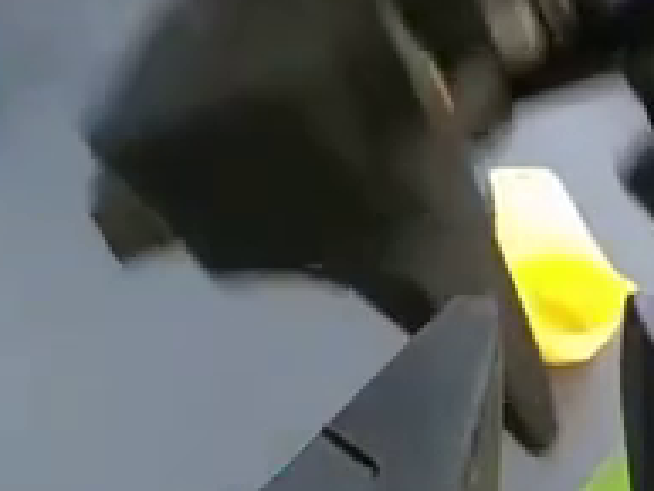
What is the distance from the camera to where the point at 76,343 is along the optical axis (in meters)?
0.442

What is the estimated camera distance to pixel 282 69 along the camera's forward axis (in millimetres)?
149

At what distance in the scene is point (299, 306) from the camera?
17.86 inches

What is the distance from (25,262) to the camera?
1.559 feet

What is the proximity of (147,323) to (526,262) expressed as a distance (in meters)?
0.150

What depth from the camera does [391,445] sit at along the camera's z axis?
0.075 meters

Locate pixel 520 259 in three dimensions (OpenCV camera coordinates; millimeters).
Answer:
(77, 5, 440)

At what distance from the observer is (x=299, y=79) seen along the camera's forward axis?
0.488 ft

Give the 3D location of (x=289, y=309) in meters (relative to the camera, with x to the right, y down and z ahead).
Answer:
(-0.014, 0.025, 0.452)

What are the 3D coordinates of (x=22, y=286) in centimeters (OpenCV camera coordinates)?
(-12.0, 1.5, 46.5)

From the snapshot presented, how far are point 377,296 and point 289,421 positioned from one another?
19.5 cm

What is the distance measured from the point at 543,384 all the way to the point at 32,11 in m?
0.462

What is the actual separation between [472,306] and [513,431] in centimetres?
14.8

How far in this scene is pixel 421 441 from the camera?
0.075m

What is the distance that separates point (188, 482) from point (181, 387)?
0.141 feet

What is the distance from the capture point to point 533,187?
0.486 meters

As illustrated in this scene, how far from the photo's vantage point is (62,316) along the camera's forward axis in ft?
1.486
